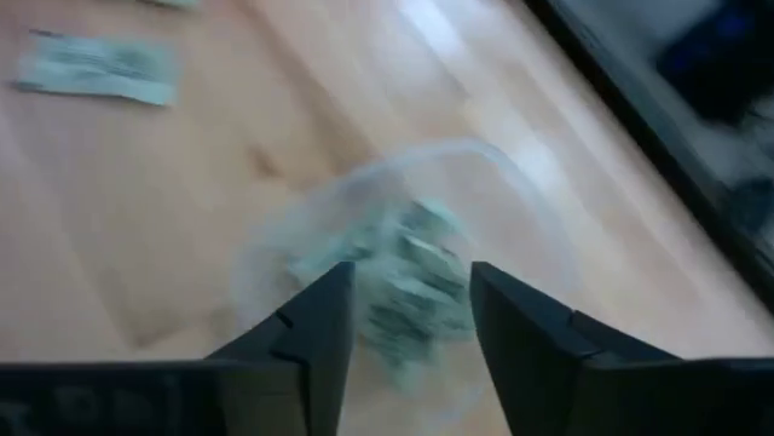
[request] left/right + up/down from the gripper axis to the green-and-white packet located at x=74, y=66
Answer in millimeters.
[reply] It's 154 mm left and 57 mm up.
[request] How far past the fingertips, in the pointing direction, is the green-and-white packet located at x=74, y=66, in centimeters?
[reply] Roughly 9.7 cm.
